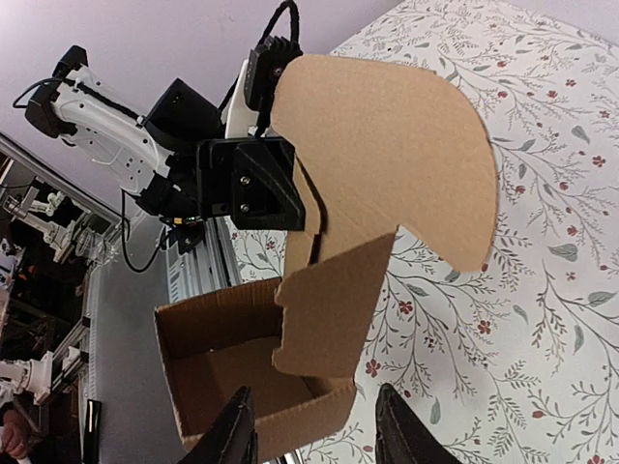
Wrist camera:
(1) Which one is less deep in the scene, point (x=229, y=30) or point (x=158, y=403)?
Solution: Point (x=158, y=403).
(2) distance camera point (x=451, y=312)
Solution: 30.7 cm.
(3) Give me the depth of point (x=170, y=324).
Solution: 21.4 cm.
